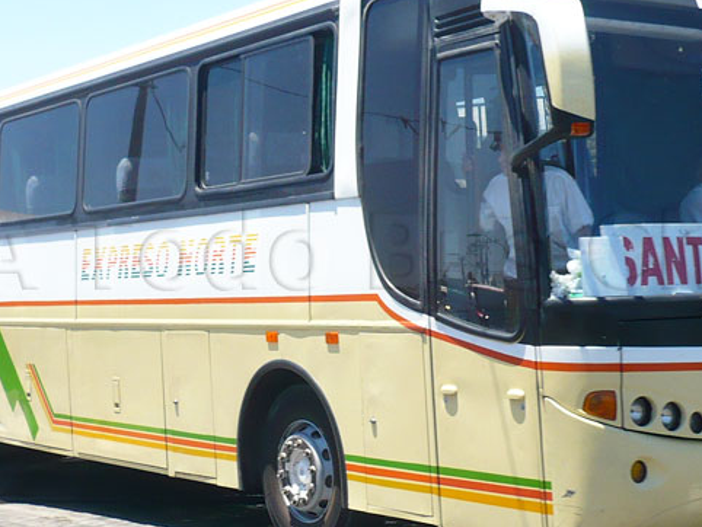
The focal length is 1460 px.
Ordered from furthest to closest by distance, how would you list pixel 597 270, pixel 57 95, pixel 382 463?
pixel 57 95
pixel 382 463
pixel 597 270

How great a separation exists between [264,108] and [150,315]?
196 centimetres

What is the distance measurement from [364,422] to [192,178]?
8.07ft

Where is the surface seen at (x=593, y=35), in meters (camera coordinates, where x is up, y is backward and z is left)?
(1.11, -7.06, -1.18)

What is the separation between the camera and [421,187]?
7.55m

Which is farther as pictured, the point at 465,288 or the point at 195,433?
the point at 195,433

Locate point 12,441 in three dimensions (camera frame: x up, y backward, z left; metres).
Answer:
(-1.51, -12.52, 2.87)

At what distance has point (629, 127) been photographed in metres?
6.95

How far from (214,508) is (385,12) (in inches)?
190

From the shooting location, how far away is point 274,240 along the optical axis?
8.81 m

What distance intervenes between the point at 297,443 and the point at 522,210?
255cm

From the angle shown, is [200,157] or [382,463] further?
[200,157]

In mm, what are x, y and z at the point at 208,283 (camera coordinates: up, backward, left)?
(-127, -9481, 916)

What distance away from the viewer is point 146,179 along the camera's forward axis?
1029cm

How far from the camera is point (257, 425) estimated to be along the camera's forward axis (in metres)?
9.20

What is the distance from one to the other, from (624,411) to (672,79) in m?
1.68

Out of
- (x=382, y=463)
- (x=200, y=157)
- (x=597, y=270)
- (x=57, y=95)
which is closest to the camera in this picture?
(x=597, y=270)

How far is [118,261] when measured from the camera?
1056 centimetres

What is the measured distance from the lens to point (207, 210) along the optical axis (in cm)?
951

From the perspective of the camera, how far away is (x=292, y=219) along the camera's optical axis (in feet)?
28.4

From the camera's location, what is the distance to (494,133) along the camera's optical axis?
7056 millimetres

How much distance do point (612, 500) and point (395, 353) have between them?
159 cm

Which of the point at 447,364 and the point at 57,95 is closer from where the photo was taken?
the point at 447,364
